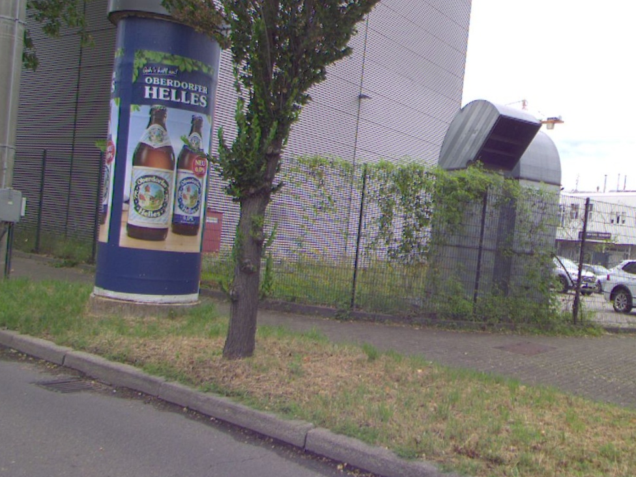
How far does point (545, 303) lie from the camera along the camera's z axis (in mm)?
12085

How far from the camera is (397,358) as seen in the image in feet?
24.6

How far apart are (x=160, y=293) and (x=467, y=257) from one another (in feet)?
20.1

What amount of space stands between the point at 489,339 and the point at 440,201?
2.53m

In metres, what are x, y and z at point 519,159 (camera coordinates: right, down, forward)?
(4.02, -1.54, 12.52)

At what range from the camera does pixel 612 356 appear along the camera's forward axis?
9923 mm

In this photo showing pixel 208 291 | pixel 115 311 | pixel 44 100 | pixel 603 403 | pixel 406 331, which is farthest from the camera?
pixel 44 100

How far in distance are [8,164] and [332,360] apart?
24.1ft

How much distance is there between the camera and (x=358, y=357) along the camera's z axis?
24.8ft

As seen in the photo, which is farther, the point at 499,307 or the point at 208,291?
the point at 208,291

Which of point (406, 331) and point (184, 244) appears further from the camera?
point (406, 331)

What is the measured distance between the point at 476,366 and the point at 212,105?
5.12 meters

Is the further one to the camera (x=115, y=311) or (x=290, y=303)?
(x=290, y=303)

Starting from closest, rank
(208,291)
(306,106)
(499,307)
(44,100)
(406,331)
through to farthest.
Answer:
(306,106) → (406,331) → (499,307) → (208,291) → (44,100)

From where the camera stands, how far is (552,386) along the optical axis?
7.16 meters

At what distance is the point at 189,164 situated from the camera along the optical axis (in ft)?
30.7

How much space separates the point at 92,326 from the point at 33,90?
1842 centimetres

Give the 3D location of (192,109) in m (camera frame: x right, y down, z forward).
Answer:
(-1.65, -1.67, 9.33)

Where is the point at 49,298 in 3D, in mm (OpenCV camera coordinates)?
(-3829, 857, 10316)

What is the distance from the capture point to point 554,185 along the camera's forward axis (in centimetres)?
1345

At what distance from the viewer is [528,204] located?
11.4 metres

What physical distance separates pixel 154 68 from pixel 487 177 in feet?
19.1

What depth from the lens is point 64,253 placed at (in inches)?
660
